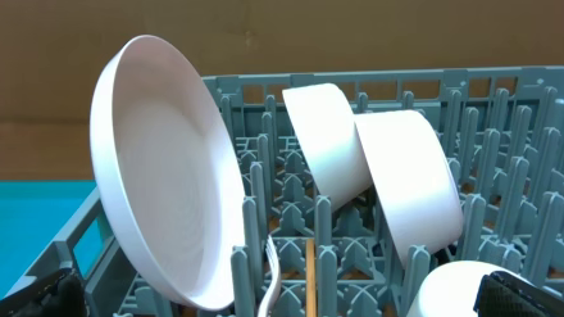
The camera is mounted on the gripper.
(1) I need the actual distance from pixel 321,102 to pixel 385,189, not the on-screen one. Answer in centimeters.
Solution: 10.9 centimeters
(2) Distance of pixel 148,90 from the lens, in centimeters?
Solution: 28.6 centimeters
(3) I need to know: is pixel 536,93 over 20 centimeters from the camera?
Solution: yes
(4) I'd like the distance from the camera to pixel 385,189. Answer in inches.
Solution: 10.2 inches
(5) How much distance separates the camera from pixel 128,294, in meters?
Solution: 0.329 meters
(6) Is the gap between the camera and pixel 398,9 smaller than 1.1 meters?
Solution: yes
